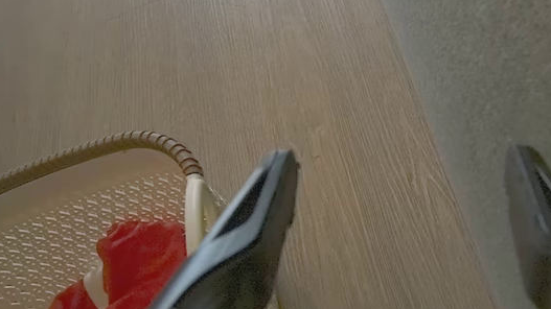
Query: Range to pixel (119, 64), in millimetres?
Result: 671mm
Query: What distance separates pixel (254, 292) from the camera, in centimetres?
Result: 9.2cm
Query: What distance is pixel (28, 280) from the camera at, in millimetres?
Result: 510mm
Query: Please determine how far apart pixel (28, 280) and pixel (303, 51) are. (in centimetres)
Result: 31.8cm
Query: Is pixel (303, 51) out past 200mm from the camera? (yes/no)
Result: Yes
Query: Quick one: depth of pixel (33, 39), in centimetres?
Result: 76.7cm
